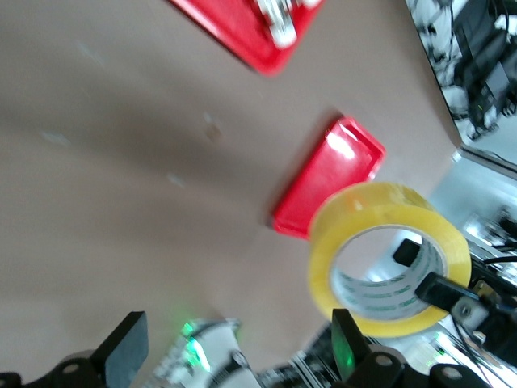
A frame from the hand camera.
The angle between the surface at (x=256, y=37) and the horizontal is 1 deg.
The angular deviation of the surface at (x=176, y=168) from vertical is 90 deg.
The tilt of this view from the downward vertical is 48 deg.
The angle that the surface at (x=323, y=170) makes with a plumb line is 90 deg.
